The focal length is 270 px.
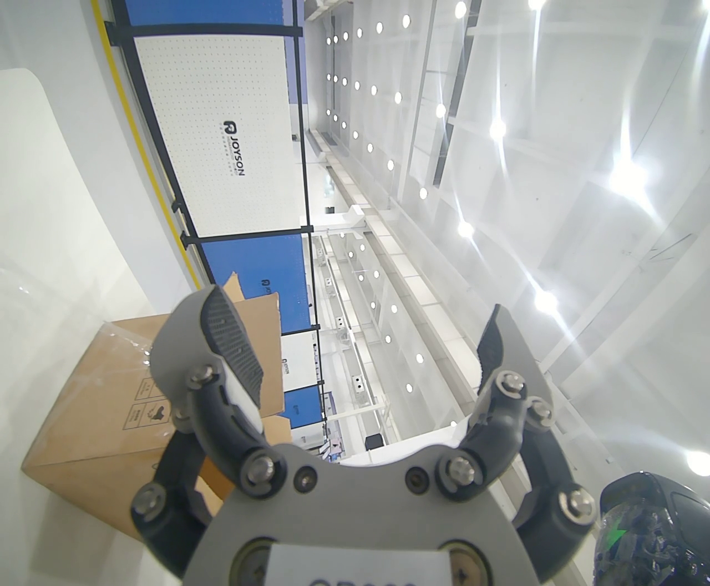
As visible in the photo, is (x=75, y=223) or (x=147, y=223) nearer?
(x=75, y=223)

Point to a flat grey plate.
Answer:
[355, 499]

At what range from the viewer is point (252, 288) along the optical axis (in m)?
2.959

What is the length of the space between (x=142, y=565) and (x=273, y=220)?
2483 mm

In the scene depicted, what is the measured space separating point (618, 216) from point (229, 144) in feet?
10.949

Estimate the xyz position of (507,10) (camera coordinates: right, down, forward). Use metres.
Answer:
(1.705, -3.318, 2.799)

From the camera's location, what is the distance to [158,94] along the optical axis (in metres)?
1.689

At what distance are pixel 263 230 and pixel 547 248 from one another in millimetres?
3047

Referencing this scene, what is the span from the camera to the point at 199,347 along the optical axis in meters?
0.082

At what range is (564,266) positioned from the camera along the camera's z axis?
274.9cm

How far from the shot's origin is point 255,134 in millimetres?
2031

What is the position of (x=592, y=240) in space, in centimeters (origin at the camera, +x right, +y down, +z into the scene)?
(222.0, -50.9, 245.2)

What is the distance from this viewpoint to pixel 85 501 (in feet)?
0.908

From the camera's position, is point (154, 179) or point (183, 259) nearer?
point (154, 179)

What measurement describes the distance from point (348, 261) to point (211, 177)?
547.0 cm

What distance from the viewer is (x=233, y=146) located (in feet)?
6.680

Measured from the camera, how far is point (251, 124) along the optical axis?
1.977m

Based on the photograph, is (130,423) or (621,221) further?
(621,221)
